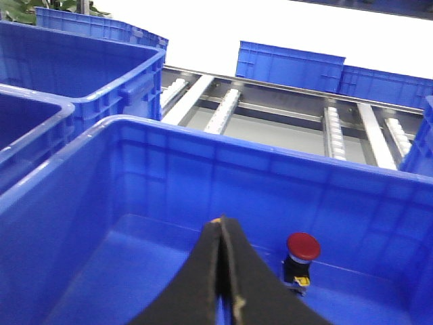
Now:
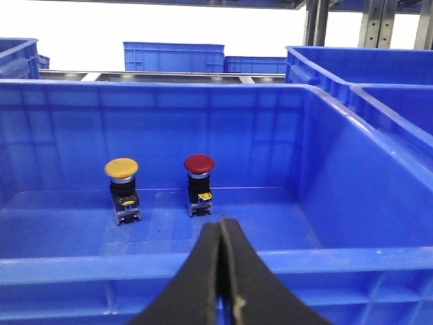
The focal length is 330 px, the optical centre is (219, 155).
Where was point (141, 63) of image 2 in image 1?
[252, 64]
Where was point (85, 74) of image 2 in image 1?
[199, 76]
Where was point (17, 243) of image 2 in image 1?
[117, 278]
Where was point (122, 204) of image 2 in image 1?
hidden
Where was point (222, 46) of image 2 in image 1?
[343, 58]
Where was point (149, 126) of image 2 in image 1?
[258, 187]
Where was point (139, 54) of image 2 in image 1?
[253, 55]
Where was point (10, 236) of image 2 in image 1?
[112, 267]
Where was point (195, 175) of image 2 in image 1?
[296, 258]
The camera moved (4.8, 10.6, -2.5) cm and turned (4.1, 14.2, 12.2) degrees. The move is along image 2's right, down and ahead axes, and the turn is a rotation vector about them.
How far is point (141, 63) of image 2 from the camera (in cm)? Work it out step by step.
In image 1: (252, 64)
Lens distortion: small
Corrected for the turn = (252, 64) rotated by (-4.1, -14.2, -12.2) degrees = (153, 92)
Shift in y = 92 - 63 = 29 px
Pixels from centre = 92 - 155 = -63 px
Depth = (focal length * move down - pixels from centre * move ahead) / shift = (330 * 10.6 - (-63) * (-2.5)) / 29 = (3498 - 157.5) / 29 = 3340.5 / 29 = 115.2 cm
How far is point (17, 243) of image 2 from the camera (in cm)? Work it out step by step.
In image 1: (117, 278)
Lens distortion: small
Corrected for the turn = (117, 278) rotated by (-4.1, -14.2, -12.2) degrees = (50, 352)
Shift in y = 352 - 243 = 109 px
Pixels from centre = 352 - 155 = 197 px
Depth = (focal length * move down - pixels from centre * move ahead) / shift = (330 * 10.6 - 197 * (-2.5)) / 109 = (3498 - (-492.5)) / 109 = 3990.5 / 109 = 36.6 cm
